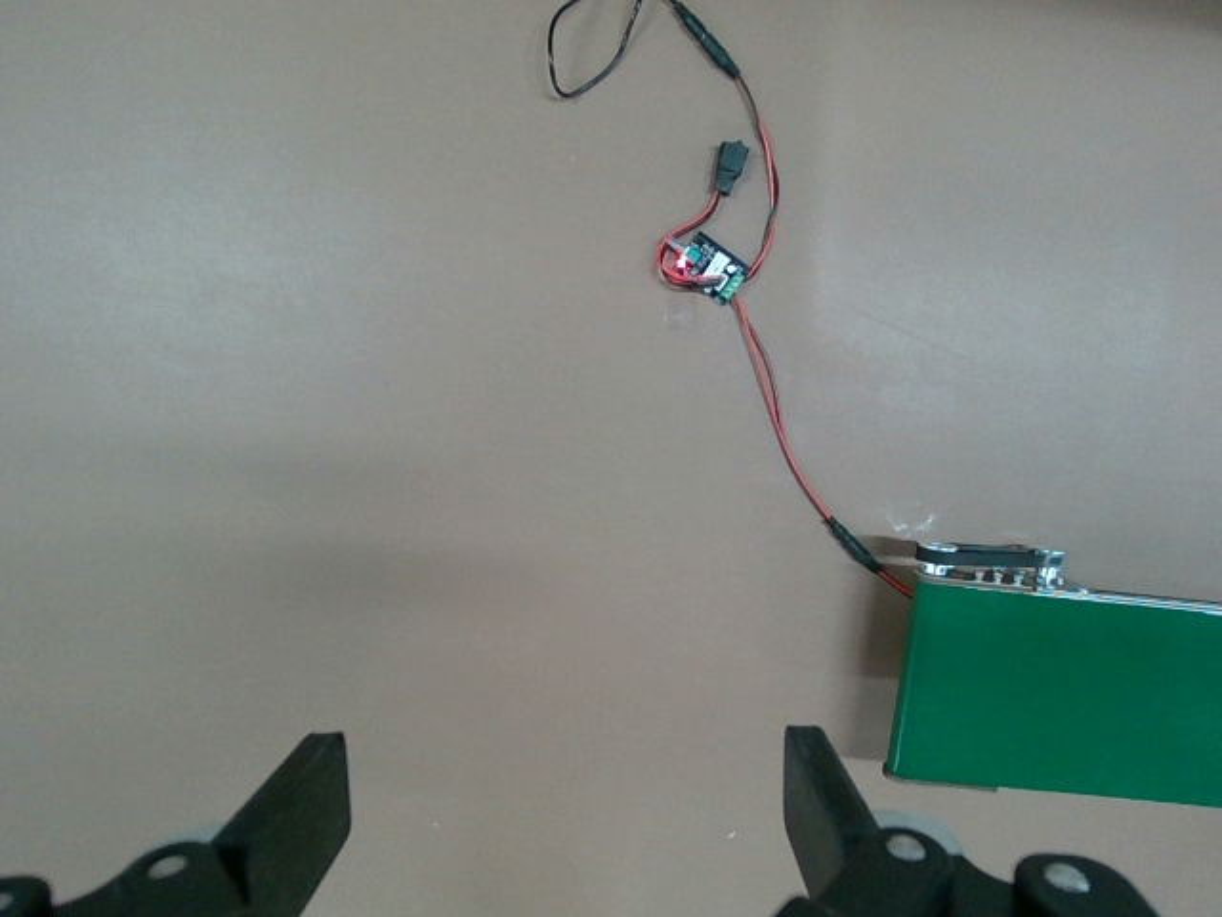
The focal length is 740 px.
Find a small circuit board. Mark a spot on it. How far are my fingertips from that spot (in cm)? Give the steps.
Where the fingertips would meet: pixel (570, 746), depth ≈ 16.4 cm
Small circuit board: pixel (707, 258), depth ≈ 55.9 cm
Ahead = object depth - fingertip depth = 55.9 - 16.4 = 39.5 cm
Right of the fingertips ≈ 7.9 cm
Down from the fingertips ≈ -21.9 cm
Distance = √(ahead² + right² + down²) = √(39.5² + 7.9² + (-21.9)²) = 45.9 cm
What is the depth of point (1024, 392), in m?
0.58
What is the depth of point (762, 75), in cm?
55.2
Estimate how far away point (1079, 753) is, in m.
0.54
